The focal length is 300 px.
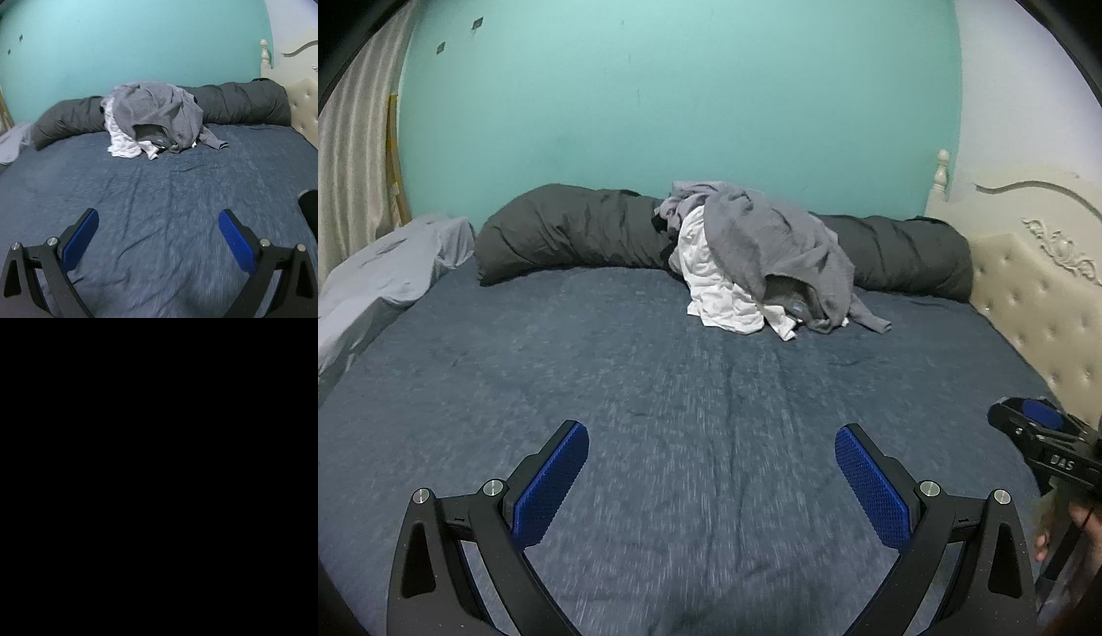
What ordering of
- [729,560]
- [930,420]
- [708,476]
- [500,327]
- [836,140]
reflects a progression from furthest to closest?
[836,140] → [500,327] → [930,420] → [708,476] → [729,560]

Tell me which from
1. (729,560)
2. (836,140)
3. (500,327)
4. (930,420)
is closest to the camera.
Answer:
(729,560)

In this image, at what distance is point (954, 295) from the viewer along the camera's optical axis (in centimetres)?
80.0

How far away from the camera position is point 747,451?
0.403 meters

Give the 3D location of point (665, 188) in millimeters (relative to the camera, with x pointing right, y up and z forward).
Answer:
(-169, 550, 1030)

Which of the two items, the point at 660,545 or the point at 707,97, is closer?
the point at 660,545

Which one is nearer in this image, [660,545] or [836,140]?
[660,545]

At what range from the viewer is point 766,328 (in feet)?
2.187

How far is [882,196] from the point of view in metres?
1.008

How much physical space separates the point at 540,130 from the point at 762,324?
1142 mm

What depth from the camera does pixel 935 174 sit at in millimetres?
911

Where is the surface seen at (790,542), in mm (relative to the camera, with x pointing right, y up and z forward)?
(95, -247, 287)

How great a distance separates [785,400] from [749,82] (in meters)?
1.063

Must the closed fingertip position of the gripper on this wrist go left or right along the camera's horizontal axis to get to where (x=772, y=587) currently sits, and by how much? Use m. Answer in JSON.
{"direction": "right", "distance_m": 0.068}

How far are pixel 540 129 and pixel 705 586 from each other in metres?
1.425

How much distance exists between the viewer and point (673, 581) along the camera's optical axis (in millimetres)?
247

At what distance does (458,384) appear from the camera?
427mm

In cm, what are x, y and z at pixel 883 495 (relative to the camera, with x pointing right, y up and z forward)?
(5.1, -4.8, 7.0)

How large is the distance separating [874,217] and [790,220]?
488 mm

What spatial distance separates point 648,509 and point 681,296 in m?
0.529

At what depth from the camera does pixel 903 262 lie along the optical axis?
0.795 m

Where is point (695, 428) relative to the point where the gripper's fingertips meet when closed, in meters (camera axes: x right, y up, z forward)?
(-0.022, -0.105, 0.304)

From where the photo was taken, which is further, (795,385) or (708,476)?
(795,385)

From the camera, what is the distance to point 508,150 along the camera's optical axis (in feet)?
2.892

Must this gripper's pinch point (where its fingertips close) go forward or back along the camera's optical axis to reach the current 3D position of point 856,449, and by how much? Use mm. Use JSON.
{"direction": "back", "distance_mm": 40}

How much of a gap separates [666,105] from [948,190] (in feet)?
3.907

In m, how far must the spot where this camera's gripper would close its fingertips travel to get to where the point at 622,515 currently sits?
0.281
